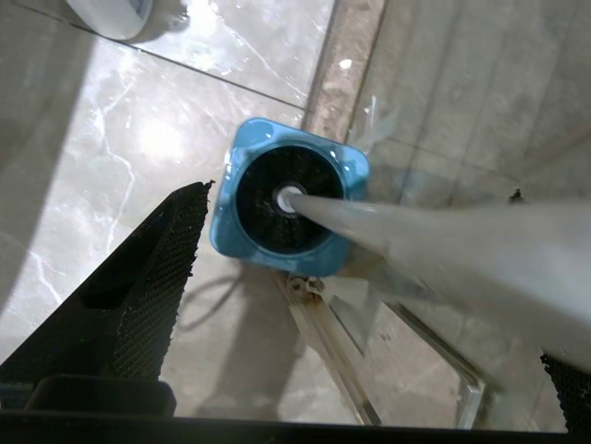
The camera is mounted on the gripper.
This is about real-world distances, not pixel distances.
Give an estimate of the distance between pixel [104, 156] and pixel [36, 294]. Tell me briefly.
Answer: Somewhere around 16.6 centimeters.
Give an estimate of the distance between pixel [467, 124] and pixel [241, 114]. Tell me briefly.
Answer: Somewhere around 26.2 centimeters.
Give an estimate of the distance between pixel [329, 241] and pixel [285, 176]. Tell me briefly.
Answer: Somewhere around 5.8 centimeters.
